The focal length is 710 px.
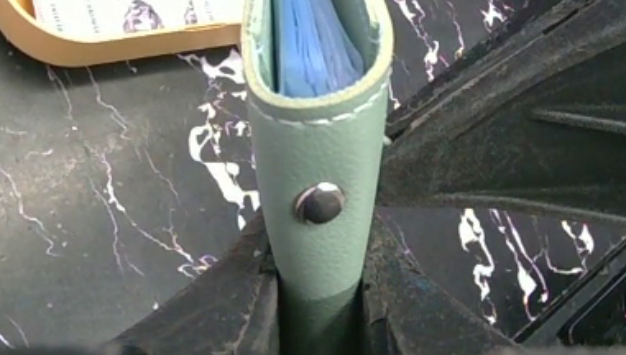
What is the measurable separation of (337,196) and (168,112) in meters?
0.32

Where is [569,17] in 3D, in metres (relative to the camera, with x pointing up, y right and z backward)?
(0.031, 0.050, -0.135)

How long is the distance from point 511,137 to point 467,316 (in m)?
0.07

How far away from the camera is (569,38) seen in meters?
0.13

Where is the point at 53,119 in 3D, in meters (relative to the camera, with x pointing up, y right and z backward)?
(0.030, -0.131, -0.361)

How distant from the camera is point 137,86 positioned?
0.39m

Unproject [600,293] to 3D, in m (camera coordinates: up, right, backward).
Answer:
(-0.087, 0.218, -0.535)

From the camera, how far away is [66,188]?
0.36m

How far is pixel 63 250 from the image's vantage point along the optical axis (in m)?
0.35

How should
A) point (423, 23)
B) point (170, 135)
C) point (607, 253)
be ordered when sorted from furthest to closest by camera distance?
point (607, 253), point (423, 23), point (170, 135)

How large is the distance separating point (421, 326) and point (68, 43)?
291 mm

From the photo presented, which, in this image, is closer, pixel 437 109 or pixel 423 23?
pixel 437 109

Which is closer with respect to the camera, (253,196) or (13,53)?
(13,53)

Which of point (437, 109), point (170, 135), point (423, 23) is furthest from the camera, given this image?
point (423, 23)

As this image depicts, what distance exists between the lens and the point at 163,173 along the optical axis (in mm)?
384

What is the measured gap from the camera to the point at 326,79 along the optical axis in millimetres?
92

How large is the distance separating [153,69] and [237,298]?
321mm

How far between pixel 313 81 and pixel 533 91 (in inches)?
2.53

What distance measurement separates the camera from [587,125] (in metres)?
0.14

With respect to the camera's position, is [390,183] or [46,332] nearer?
[390,183]

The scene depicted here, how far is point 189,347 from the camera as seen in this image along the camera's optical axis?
0.08m

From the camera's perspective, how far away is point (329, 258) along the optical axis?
0.10 metres

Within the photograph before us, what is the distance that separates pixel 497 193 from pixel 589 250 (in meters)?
0.44
